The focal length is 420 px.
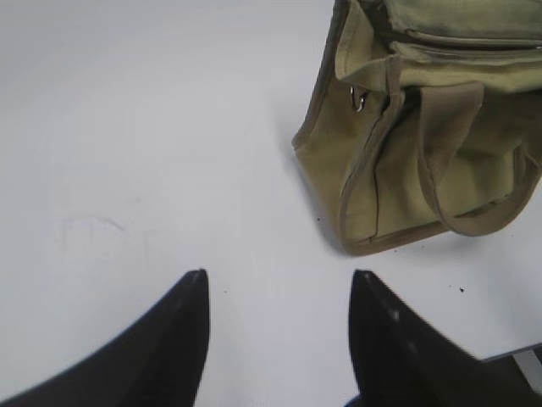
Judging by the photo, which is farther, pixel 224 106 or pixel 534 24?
pixel 224 106

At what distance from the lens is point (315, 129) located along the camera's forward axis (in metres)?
0.40

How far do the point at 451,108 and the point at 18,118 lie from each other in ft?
1.62

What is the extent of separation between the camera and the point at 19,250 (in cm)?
40.0

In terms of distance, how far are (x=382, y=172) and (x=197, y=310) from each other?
289 mm

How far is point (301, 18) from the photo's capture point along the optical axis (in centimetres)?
70.9

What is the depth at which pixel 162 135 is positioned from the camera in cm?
51.0

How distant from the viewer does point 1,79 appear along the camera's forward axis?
57.1 cm

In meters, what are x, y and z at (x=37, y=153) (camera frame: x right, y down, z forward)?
(-0.268, -0.041, 0.483)

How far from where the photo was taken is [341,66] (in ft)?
0.99

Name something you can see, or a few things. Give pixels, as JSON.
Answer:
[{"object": "small metal ring", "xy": [358, 99]}]

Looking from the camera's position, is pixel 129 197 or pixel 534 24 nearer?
pixel 534 24

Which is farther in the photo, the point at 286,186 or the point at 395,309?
the point at 286,186

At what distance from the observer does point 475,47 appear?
0.31 m

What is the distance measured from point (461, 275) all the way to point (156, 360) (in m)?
0.38

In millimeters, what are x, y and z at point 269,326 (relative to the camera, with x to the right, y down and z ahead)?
(-1, 118, 359)

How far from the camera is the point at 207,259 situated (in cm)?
39.9

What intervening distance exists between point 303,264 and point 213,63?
355 mm
